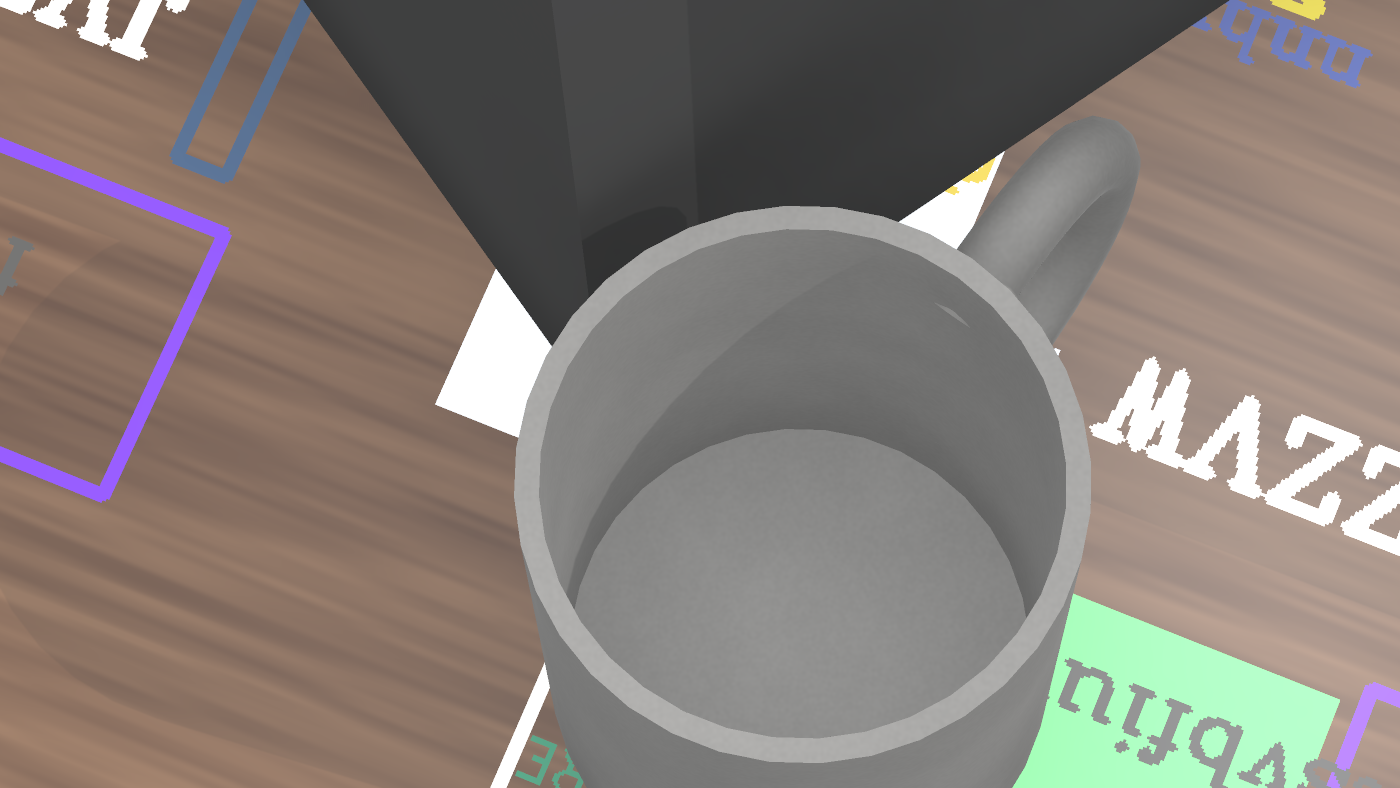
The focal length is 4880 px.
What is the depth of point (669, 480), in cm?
68.0
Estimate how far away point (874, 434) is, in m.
0.678
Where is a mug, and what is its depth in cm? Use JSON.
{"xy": [820, 490], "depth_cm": 67.9}
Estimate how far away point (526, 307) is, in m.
0.689
